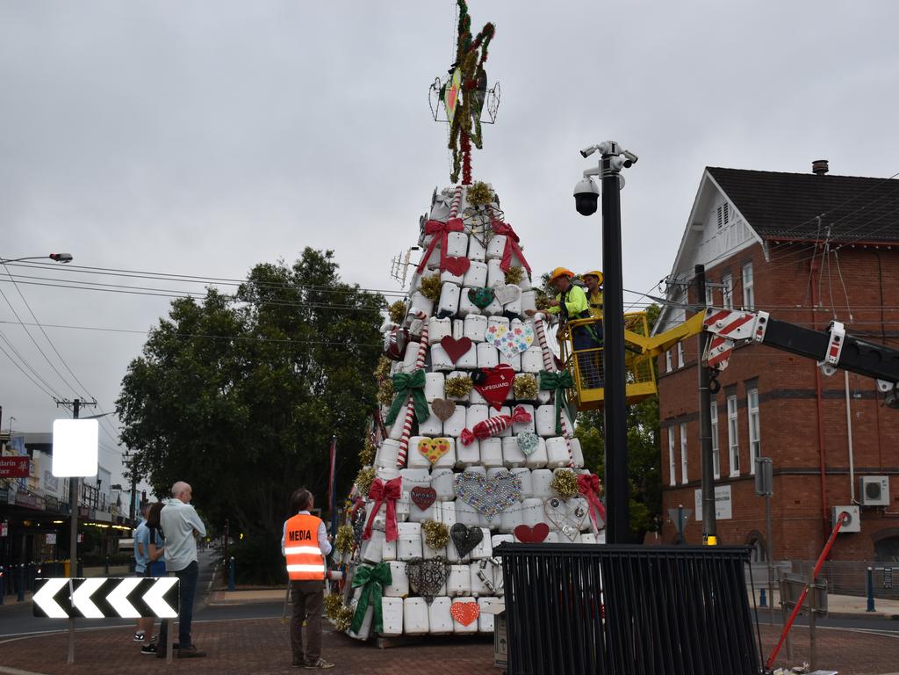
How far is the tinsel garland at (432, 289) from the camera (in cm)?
1408.6
